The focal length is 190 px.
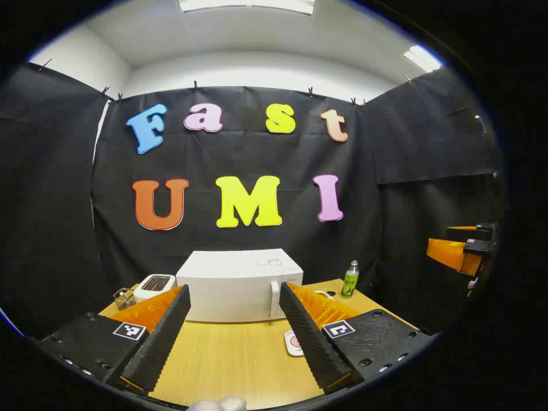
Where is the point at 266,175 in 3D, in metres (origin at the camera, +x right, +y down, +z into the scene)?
(-0.037, -0.176, 0.937)

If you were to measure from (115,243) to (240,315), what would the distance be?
29.01 inches

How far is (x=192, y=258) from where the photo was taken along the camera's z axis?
59.1cm

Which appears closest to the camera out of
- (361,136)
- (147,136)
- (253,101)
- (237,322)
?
(237,322)

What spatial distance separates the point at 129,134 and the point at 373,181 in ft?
4.859

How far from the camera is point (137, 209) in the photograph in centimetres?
70.6

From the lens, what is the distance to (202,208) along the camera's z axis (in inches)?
32.53

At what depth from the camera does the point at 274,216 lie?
3.045ft

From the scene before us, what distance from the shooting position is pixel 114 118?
64.7 cm

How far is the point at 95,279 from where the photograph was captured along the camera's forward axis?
50.7cm

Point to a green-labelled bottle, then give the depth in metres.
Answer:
[350,279], 0.653 metres

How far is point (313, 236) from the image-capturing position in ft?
3.150

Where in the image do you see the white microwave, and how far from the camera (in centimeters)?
(239, 284), 47.7 centimeters

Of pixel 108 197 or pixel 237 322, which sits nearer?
pixel 237 322

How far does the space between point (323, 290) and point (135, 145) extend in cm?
127.5

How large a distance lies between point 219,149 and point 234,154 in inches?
3.25

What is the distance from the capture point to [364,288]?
1034 mm

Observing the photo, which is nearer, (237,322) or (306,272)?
(237,322)

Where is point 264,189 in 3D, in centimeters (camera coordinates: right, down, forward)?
(-5.0, -9.4, 92.8)
